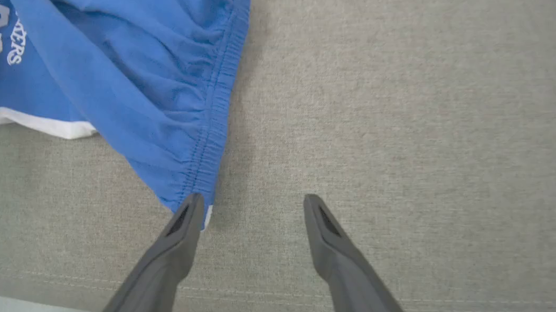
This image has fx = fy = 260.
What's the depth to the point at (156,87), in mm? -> 160
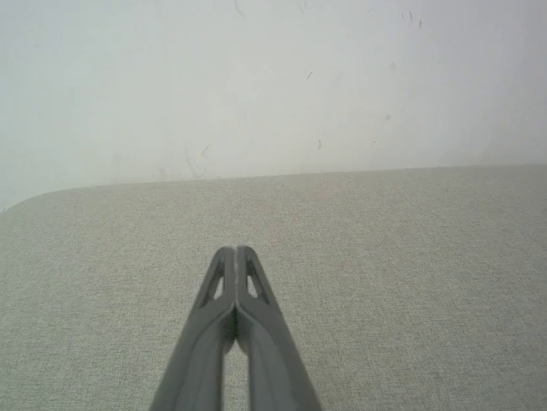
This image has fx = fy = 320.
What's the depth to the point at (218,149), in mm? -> 653
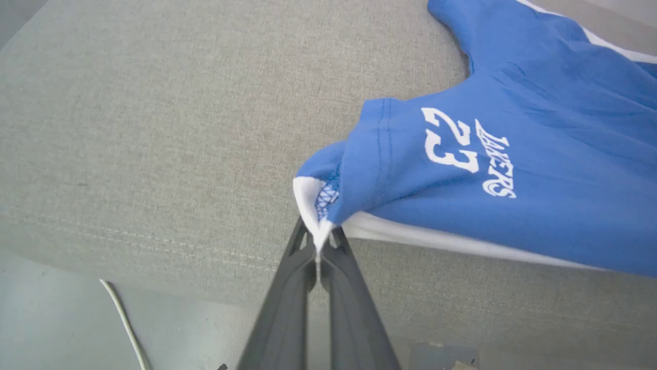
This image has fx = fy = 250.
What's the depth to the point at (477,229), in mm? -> 137
